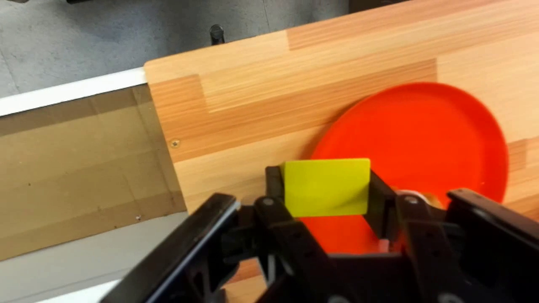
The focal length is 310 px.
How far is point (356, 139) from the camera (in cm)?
25.6
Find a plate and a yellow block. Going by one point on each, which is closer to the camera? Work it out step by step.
Plate: pixel (421, 130), depth ≈ 26.2 cm
Yellow block: pixel (326, 185), depth ≈ 15.0 cm
Compare the depths: 15.0 < 26.2
Answer: yellow block
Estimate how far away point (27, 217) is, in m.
0.320
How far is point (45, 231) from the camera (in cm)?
32.8
